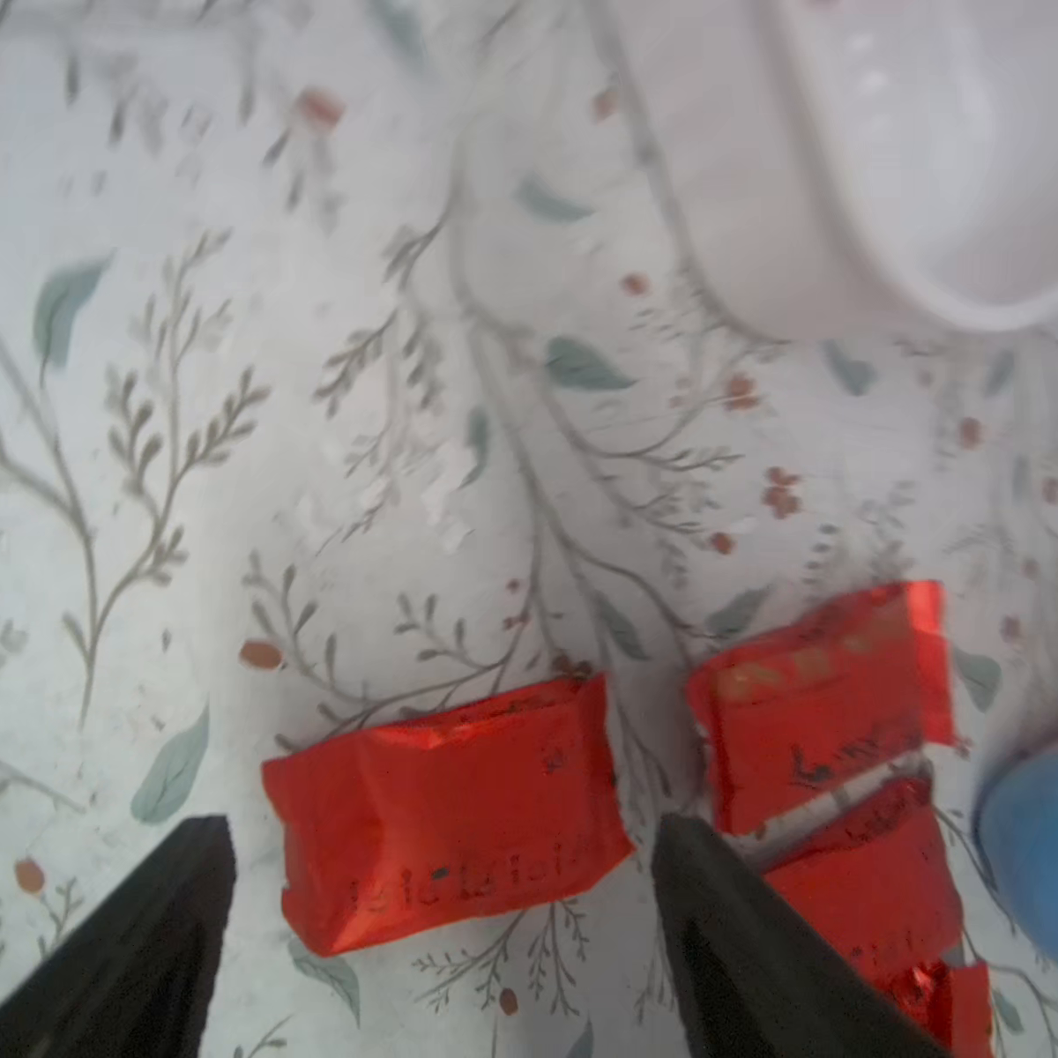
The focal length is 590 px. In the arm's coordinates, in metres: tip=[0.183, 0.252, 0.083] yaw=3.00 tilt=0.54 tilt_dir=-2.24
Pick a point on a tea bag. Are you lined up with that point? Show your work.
Tea bag: at (426, 787)
Where the gripper would land: (379, 728)
Error right in the image ≈ 0.012 m
Error up in the image ≈ -0.015 m
Image right, in the arm's axes = (cos(yaw), sin(yaw)) = (cos(3.00), sin(3.00)) = (-0.990, 0.141)
Image up, in the arm's axes = (-sin(yaw), cos(yaw)) = (-0.141, -0.990)
Move = error right × image right + error up × image up = 0.012 × (-0.990, 0.141) + (-0.015) × (-0.141, -0.990) = (-0.010, 0.017) m
New position = tip + move = (0.183, 0.252) + (-0.010, 0.017) = (0.173, 0.269) m
Length of the move = √((-0.010)² + 0.017²) = 0.01972 m
Lined up (within 0.02 m)? 0.01972 < 0.02, so yes
